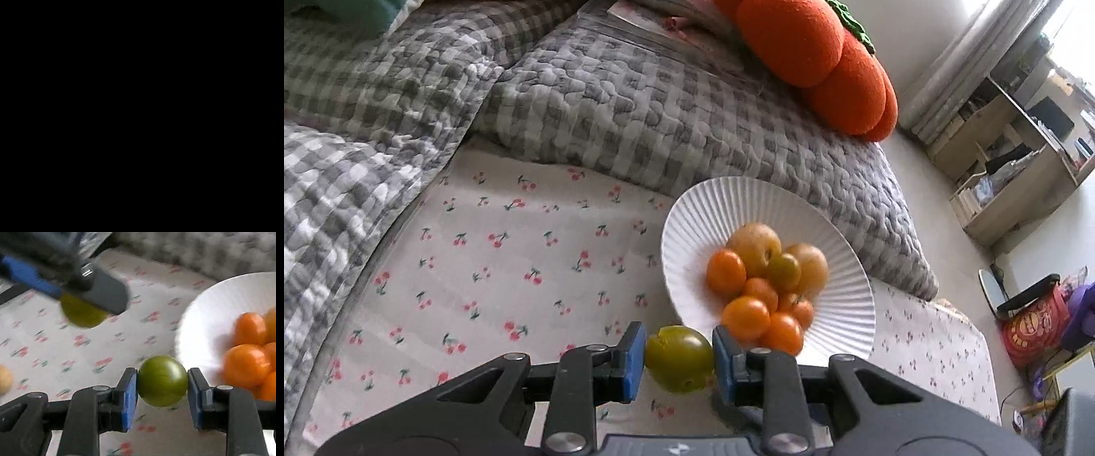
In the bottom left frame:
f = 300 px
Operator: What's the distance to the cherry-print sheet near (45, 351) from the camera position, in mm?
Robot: 294 millimetres.
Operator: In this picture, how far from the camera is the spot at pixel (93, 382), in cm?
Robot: 26.3 centimetres.
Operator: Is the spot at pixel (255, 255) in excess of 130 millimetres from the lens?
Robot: Yes.
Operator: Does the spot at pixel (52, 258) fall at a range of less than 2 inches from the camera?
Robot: No.
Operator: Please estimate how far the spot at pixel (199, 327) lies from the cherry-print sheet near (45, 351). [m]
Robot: 0.155 metres.
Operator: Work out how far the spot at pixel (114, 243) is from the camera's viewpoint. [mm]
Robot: 436 millimetres.
